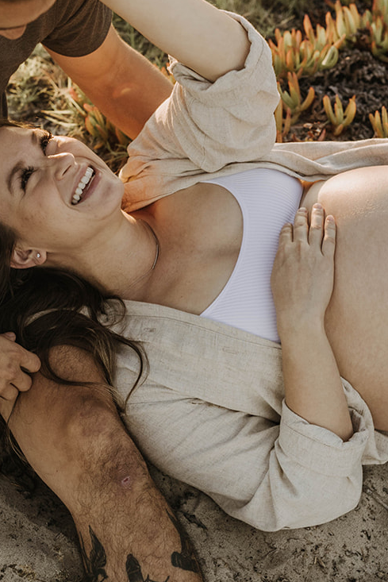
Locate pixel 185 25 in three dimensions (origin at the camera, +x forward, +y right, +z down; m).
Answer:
(2.75, -0.03, -0.92)

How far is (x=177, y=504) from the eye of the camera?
3080 mm

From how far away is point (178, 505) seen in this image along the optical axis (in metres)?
3.08

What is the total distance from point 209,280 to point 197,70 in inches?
30.4

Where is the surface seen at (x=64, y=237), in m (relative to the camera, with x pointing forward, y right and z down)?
(2.87, -0.47, -0.19)

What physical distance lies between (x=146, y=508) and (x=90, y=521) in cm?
21

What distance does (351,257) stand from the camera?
9.20ft

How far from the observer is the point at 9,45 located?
9.50ft

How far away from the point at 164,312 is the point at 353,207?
0.82 metres

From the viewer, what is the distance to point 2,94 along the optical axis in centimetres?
328

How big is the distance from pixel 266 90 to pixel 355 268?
2.50 feet

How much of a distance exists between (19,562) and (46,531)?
0.18 m

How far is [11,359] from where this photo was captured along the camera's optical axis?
2840mm

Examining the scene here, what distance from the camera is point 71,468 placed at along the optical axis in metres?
2.74

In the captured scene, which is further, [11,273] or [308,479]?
[11,273]

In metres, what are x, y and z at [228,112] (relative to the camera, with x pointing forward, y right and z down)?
(2.94, 0.13, -0.67)

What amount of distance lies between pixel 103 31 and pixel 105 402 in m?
1.59

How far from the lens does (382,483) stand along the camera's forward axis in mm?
3109

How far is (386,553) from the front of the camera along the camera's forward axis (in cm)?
296

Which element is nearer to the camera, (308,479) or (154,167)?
(308,479)
